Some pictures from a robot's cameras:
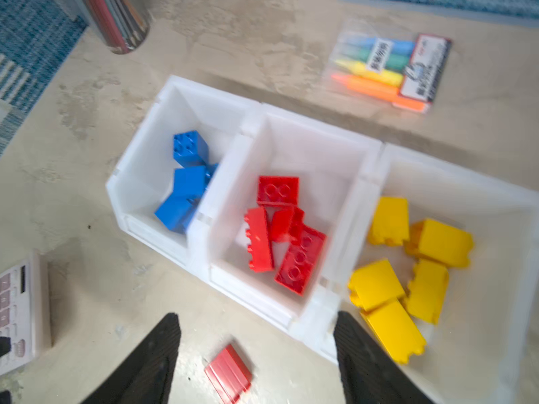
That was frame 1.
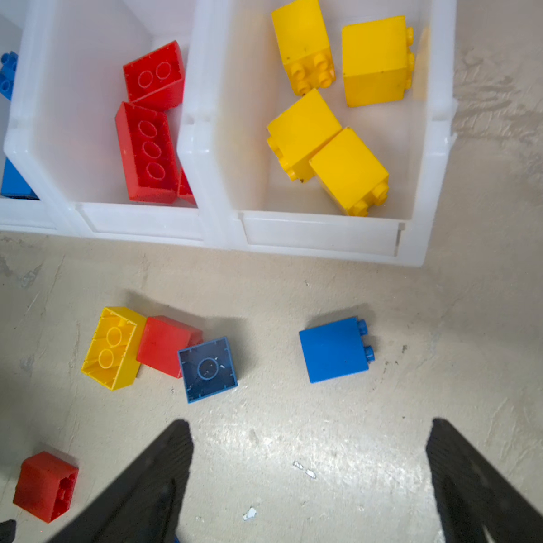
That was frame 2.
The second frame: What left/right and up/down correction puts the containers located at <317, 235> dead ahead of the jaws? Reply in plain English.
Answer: That's 6 mm right and 23 mm up.
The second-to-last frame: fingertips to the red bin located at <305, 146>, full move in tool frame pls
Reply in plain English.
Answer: Head 55 mm right, 23 mm up and 183 mm forward.
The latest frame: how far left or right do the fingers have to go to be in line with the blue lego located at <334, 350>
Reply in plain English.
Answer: Around 17 mm right.
